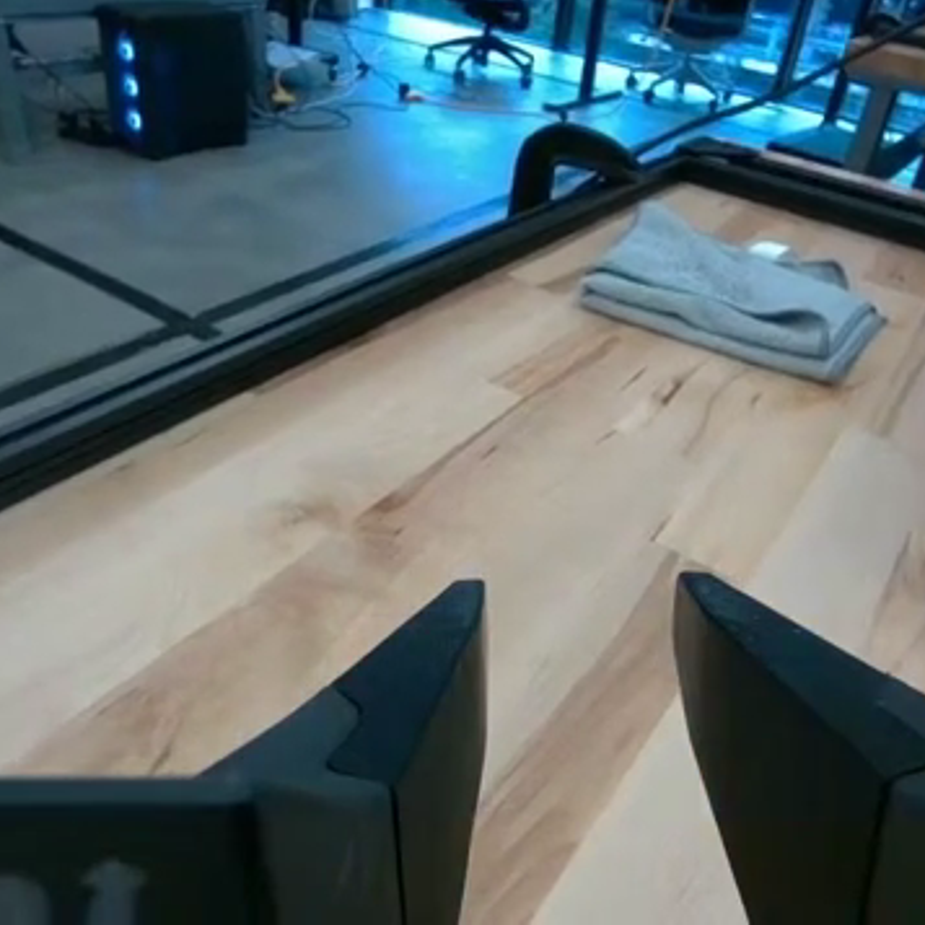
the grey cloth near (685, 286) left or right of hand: Right.
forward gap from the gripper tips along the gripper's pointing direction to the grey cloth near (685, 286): 0.401 meters.
